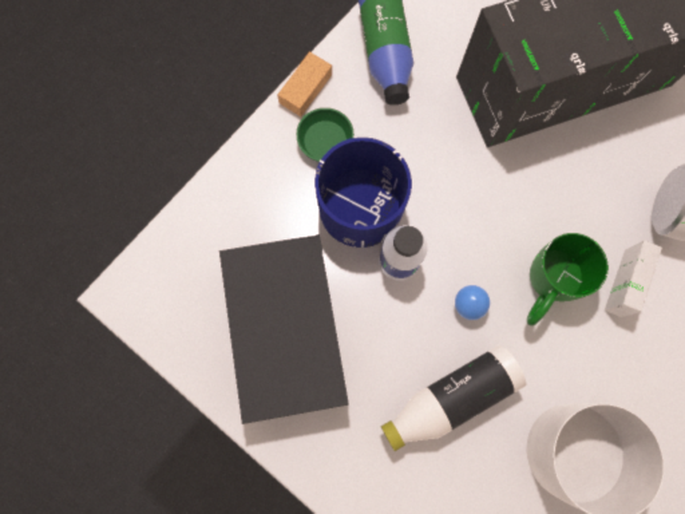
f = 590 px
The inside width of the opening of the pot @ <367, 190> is 9.6 cm.
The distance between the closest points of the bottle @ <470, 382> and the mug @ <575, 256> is 3.9 cm.
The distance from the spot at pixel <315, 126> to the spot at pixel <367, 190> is 10.8 cm.
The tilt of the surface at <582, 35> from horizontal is 0°.
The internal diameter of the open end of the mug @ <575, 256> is 6.8 cm.
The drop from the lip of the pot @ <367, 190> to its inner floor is 8.0 cm.
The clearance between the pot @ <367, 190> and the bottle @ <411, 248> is 0.5 cm.
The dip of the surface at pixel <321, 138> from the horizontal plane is 0°.
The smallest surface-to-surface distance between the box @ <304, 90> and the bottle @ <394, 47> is 4.5 cm.
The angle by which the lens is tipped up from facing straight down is 13°.
